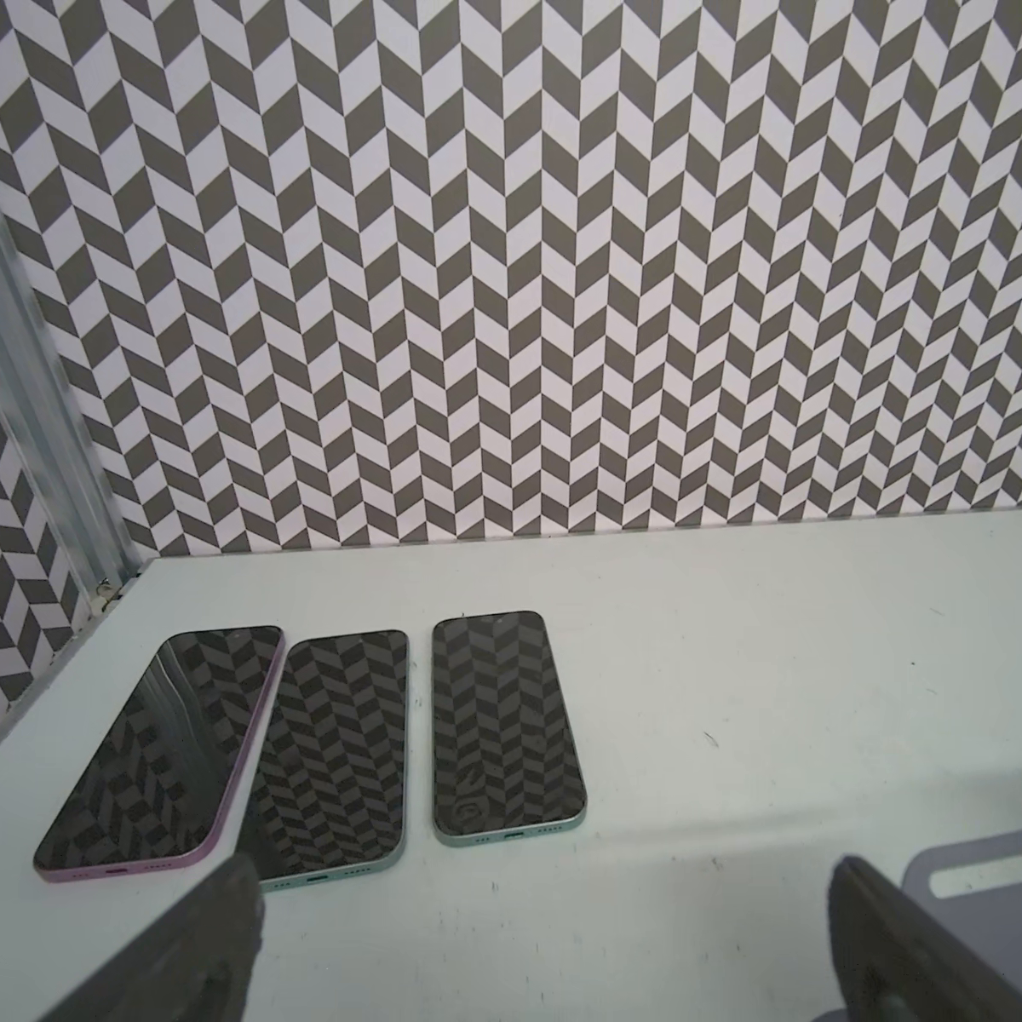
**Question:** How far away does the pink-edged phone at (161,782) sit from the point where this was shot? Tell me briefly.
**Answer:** Measured from the camera, the pink-edged phone at (161,782) is 11 inches away.

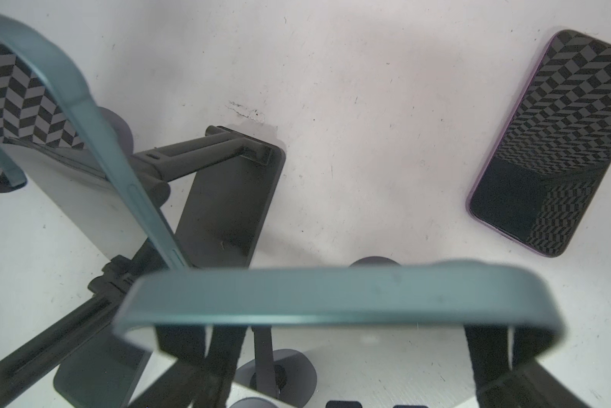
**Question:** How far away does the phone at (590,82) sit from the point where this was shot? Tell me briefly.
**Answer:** Measured from the camera, the phone at (590,82) is 7 inches away.

